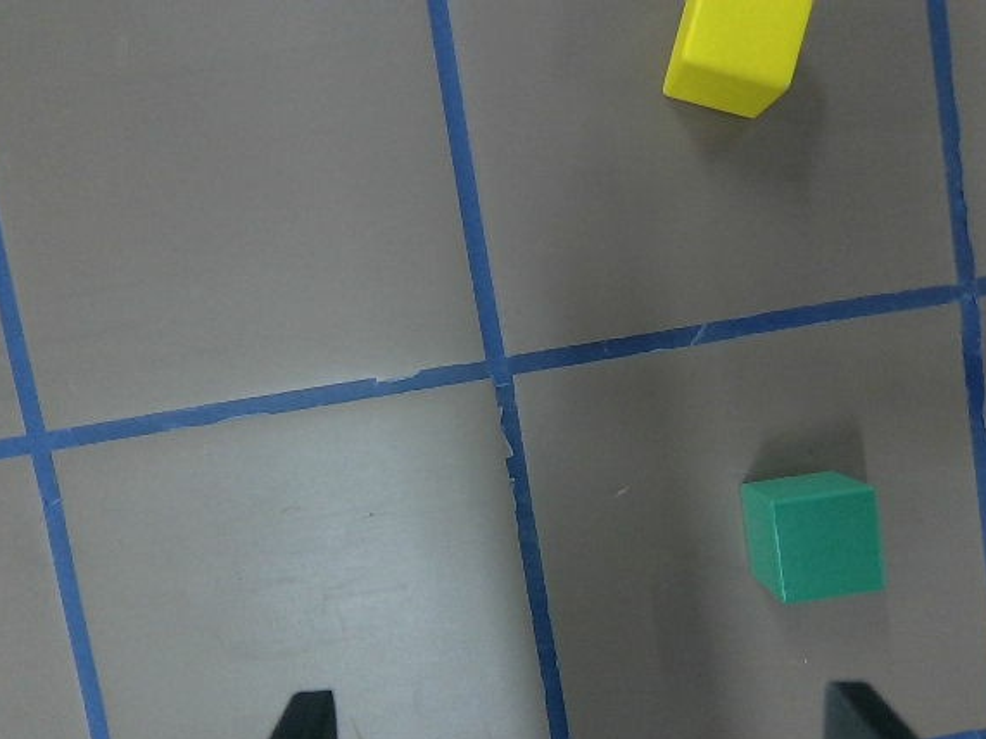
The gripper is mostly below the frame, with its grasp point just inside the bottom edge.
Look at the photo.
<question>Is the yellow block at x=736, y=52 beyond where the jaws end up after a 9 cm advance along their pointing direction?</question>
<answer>Yes.</answer>
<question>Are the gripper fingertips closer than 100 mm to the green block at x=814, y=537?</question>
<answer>No.</answer>
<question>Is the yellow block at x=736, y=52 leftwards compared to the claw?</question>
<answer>No.</answer>
